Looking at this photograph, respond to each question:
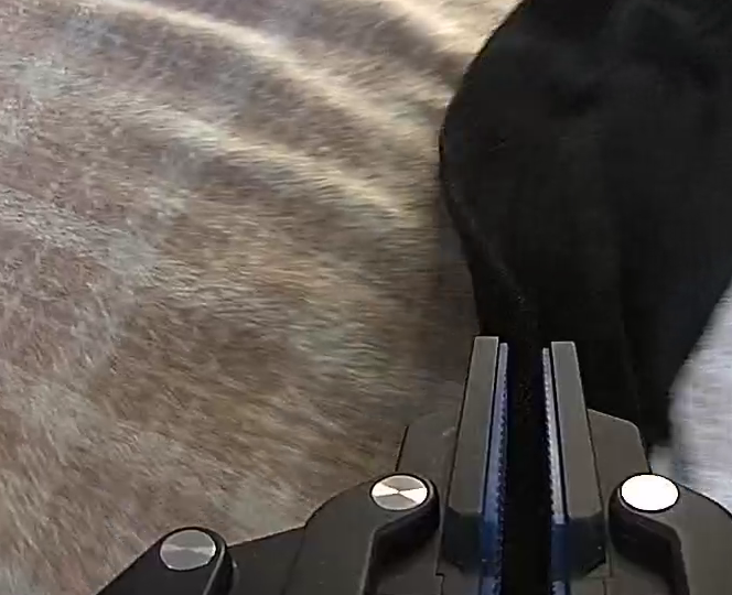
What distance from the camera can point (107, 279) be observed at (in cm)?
14.6

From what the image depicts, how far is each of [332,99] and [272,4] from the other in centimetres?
4.2

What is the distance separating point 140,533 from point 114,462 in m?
0.015

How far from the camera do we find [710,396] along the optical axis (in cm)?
17.9

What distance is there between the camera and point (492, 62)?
210 mm

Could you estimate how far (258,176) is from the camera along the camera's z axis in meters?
0.170

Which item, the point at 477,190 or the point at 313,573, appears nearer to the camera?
the point at 313,573

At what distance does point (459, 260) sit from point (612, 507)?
0.107 m

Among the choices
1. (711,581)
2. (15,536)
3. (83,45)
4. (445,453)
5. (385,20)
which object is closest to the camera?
(711,581)

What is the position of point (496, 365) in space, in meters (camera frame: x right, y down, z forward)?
(0.021, 0.011, 0.111)

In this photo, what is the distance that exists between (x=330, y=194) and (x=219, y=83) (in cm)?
4.6

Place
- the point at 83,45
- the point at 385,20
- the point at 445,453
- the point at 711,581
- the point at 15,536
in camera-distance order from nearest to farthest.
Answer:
the point at 711,581 → the point at 445,453 → the point at 15,536 → the point at 83,45 → the point at 385,20

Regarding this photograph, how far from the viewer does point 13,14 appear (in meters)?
0.170

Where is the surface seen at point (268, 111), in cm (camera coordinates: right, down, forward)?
(-2.8, -5.0, 18.0)

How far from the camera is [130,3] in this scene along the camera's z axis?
184 mm

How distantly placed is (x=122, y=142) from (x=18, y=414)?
0.073 metres

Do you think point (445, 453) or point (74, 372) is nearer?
point (445, 453)

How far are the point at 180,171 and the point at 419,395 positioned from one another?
0.260 feet

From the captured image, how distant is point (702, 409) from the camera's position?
0.578 ft

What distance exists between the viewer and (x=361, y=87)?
19.5 cm

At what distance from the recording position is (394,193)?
0.592ft

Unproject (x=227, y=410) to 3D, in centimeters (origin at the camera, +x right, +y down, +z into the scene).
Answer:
(-3.0, 2.4, 14.0)

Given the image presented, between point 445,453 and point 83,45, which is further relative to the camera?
point 83,45
